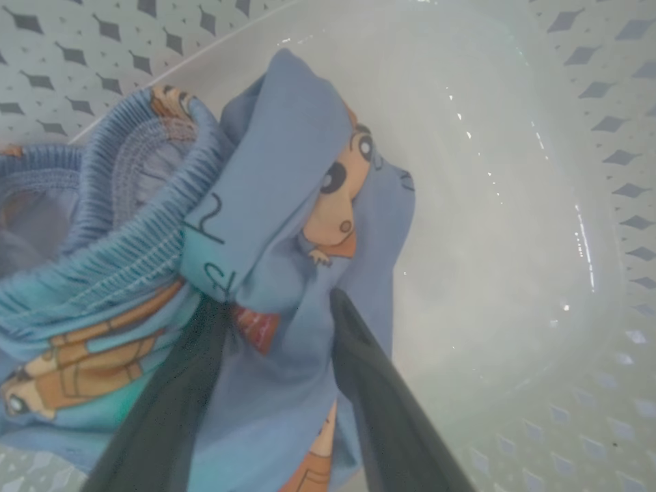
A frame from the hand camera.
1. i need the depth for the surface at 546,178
The camera sees the surface at 546,178 at a depth of 15 cm.
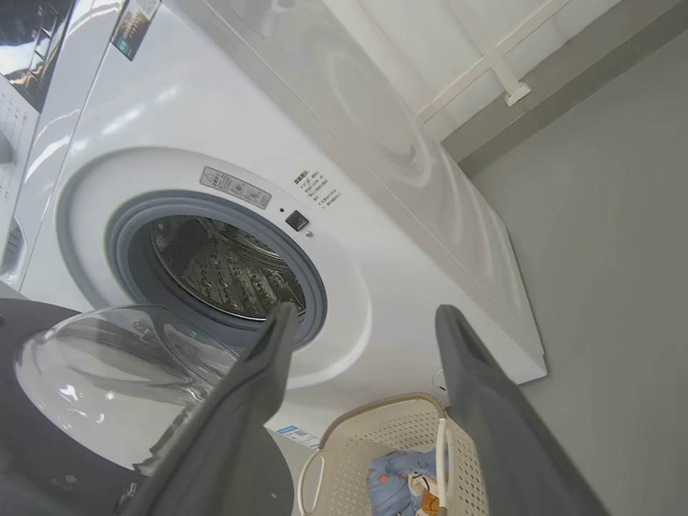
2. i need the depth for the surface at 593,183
The camera sees the surface at 593,183 at a depth of 75 cm.
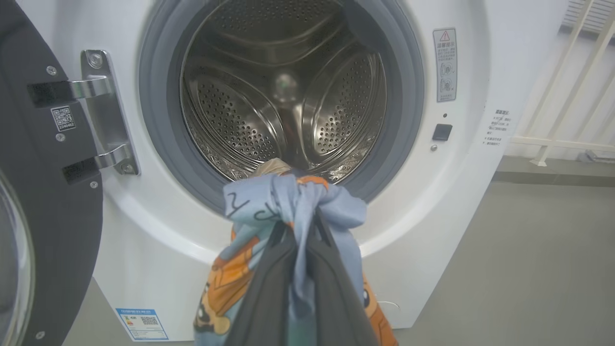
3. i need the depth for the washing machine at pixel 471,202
The camera sees the washing machine at pixel 471,202 at a depth of 35 cm.
